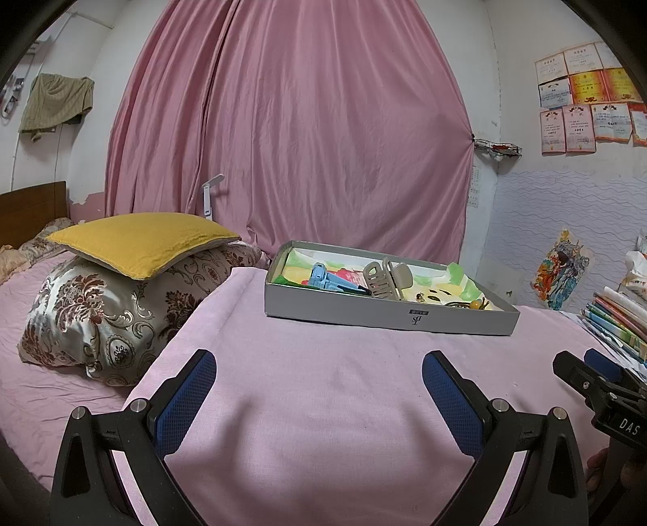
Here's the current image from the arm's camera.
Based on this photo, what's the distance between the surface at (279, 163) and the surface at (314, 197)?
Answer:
I'd say 0.281 m.
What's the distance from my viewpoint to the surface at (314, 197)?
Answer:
1.332 m from the camera.
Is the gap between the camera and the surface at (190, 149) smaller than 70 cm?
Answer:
No.
